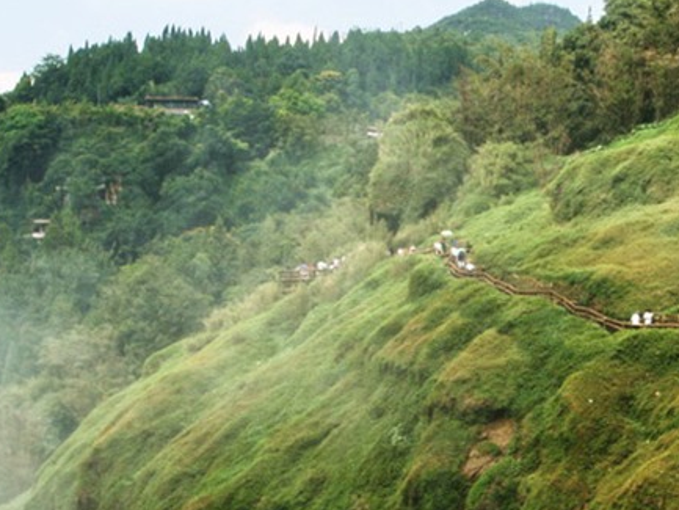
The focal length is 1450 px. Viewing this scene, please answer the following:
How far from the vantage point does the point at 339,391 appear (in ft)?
163

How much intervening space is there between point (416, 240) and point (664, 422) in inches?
1604

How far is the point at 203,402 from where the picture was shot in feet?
201

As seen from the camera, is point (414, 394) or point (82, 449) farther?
point (82, 449)

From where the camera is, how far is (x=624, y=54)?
75927mm

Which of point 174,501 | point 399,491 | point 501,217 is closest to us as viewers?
point 399,491

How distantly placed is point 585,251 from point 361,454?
1005 centimetres

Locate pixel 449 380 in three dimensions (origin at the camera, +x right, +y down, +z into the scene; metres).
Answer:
(3.11, 3.55, 41.00)

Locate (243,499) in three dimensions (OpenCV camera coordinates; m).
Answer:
(-3.01, 7.73, 46.01)

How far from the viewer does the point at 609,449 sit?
109 feet

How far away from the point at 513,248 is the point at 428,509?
57.2 feet

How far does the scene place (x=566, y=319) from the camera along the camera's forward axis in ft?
135

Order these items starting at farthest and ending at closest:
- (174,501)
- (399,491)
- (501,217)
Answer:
(501,217) > (174,501) > (399,491)

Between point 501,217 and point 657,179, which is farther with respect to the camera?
point 501,217

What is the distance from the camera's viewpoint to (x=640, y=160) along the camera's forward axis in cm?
5319

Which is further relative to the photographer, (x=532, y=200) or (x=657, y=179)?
(x=532, y=200)

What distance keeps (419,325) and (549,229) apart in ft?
28.1

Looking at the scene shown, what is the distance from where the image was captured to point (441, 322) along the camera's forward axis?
47.1 metres

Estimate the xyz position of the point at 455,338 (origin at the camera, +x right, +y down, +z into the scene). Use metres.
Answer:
(3.57, 2.56, 44.64)

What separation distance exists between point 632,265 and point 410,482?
9807 millimetres

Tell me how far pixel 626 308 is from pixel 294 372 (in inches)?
741

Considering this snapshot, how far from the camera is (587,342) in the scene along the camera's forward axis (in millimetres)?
38649

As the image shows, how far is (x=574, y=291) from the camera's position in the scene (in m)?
42.7
